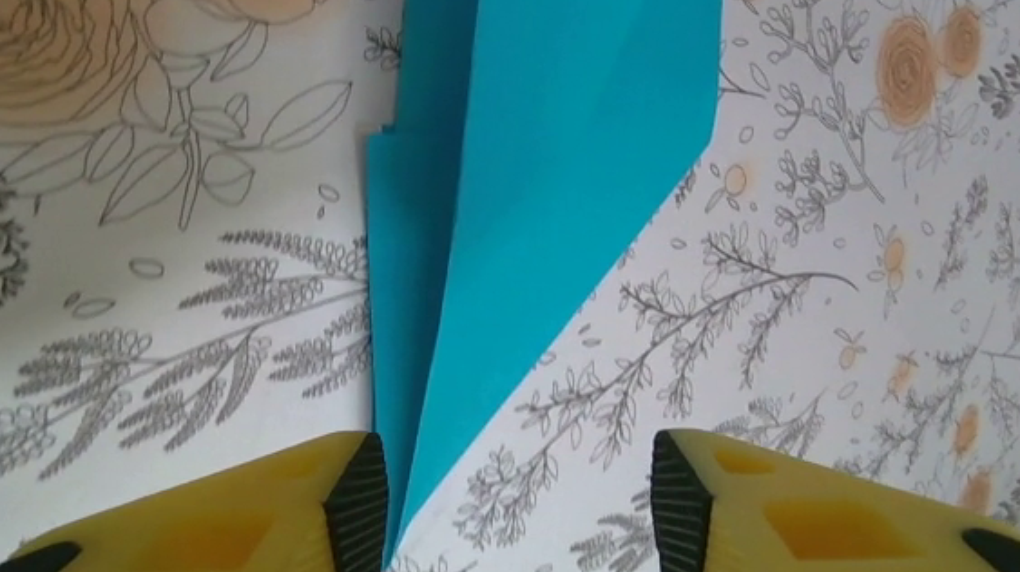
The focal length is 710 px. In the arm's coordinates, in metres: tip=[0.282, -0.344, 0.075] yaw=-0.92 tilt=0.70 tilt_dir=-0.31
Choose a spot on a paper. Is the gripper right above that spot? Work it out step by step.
Paper: at (555, 93)
Going straight down, the gripper lands at: (350, 354)
Gap right in the image ~ 0.043 m
Gap up in the image ~ 0.054 m
Image right, in the arm's axes = (cos(yaw), sin(yaw)) = (cos(-0.92), sin(-0.92)) = (0.606, -0.796)
Image up, in the arm's axes = (-sin(yaw), cos(yaw)) = (0.796, 0.606)
Move = gap right * image right + gap up * image up = 0.043 * (0.606, -0.796) + 0.054 * (0.796, 0.606) = (0.069, -0.002) m
Target = tip + move = (0.282, -0.344) + (0.069, -0.002) = (0.351, -0.346) m
Length of the move = sqrt(0.069**2 + (-0.002)**2) = 0.069 m
Lined up (within 0.02 m)? 0.069 >= 0.02, so no
